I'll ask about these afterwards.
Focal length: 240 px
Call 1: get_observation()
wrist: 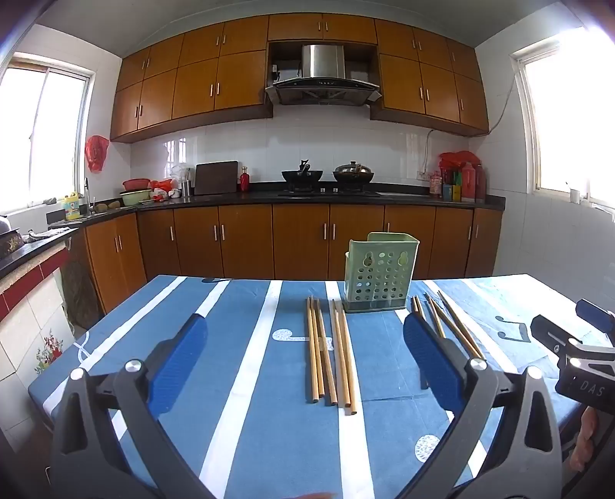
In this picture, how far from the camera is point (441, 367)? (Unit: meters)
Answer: 0.07 m
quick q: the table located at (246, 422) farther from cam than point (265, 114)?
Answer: no
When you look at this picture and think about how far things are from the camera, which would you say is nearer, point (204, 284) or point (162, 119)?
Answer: point (204, 284)
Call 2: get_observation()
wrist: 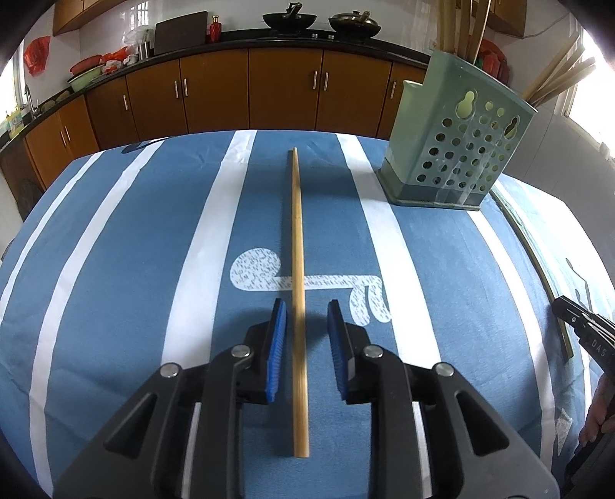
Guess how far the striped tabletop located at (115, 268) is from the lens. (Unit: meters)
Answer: 0.14 m
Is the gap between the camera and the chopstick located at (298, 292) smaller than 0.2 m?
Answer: yes
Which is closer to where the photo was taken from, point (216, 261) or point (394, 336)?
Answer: point (394, 336)
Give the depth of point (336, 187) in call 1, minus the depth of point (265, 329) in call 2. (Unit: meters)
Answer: 1.76 m
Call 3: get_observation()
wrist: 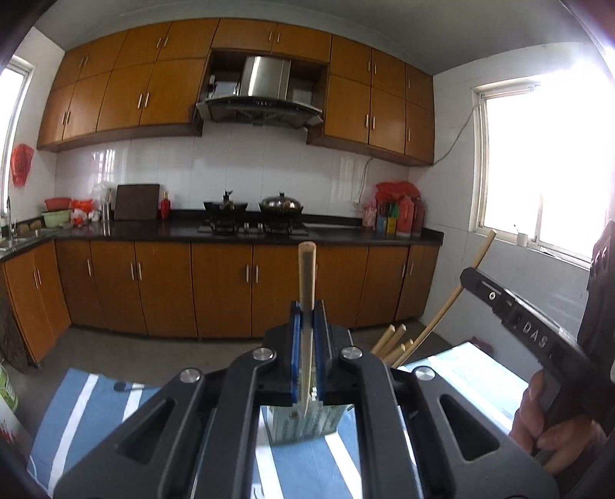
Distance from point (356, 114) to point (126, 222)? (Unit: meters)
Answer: 1.99 m
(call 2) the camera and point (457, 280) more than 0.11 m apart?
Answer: yes
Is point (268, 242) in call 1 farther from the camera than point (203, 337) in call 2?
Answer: yes
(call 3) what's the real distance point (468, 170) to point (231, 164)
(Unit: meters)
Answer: 1.96 m
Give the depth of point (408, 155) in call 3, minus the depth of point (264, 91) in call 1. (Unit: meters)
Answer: 0.29 m
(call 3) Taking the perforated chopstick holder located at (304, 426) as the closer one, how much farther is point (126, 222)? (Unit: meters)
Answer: 1.13 m
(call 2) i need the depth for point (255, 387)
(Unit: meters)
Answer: 0.06 m
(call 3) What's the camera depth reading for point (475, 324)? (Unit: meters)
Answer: 1.44 m
